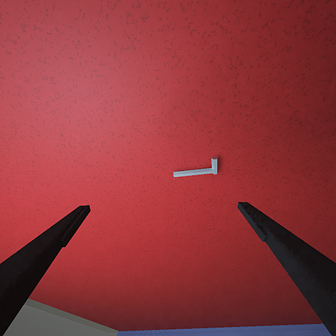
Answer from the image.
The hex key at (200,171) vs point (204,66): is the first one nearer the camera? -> No.
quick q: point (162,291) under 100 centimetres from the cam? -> Yes.
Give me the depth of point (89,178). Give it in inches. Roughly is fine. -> 9 inches.
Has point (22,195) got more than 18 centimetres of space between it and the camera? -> Yes.
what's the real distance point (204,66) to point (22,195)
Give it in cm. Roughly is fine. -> 31 centimetres.
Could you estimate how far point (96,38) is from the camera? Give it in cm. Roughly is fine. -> 13 centimetres.
